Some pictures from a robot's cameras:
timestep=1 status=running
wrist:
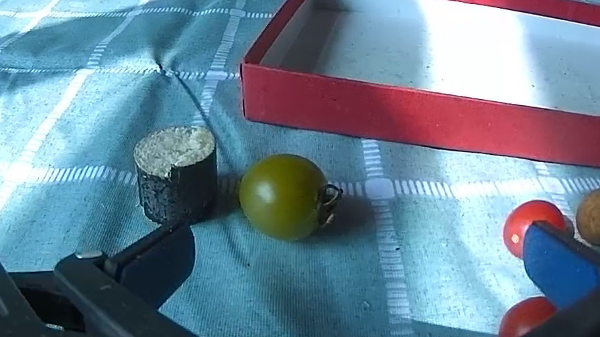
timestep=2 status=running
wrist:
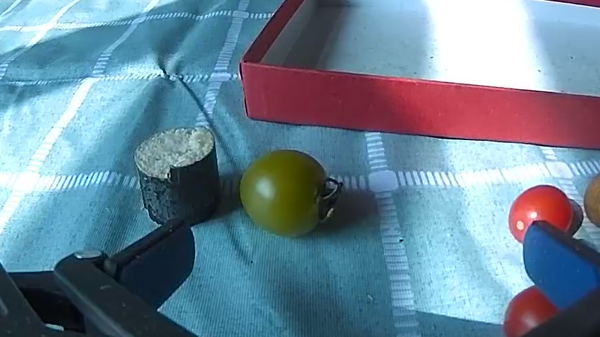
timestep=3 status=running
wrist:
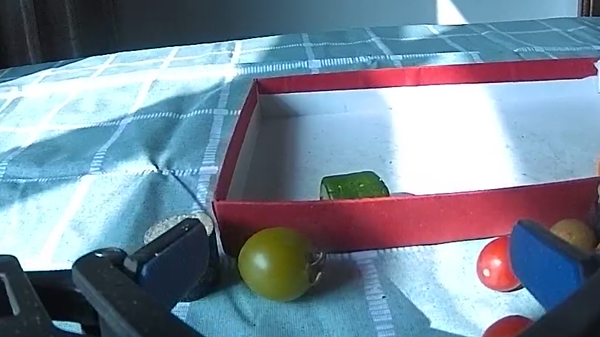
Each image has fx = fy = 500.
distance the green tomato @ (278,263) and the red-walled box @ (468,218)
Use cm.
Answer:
9.7
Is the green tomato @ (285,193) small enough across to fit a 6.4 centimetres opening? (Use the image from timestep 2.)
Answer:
yep
